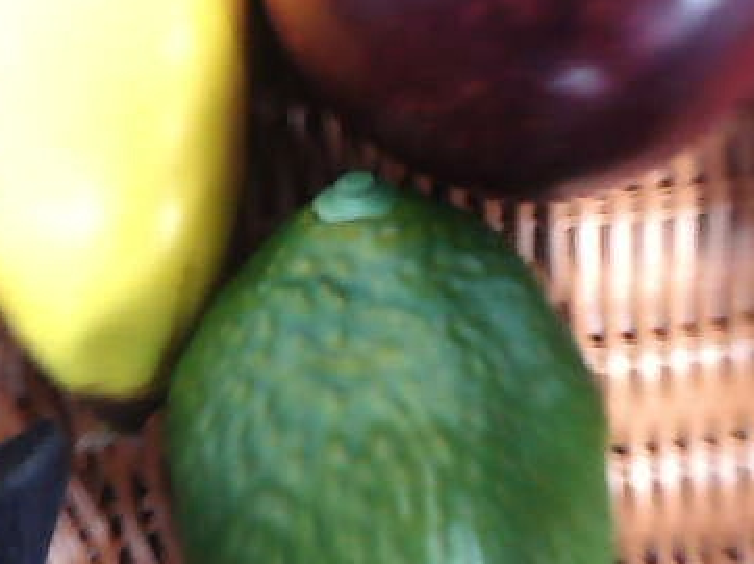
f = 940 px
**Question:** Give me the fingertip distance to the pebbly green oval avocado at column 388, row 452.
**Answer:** Looks like 2.0 cm.

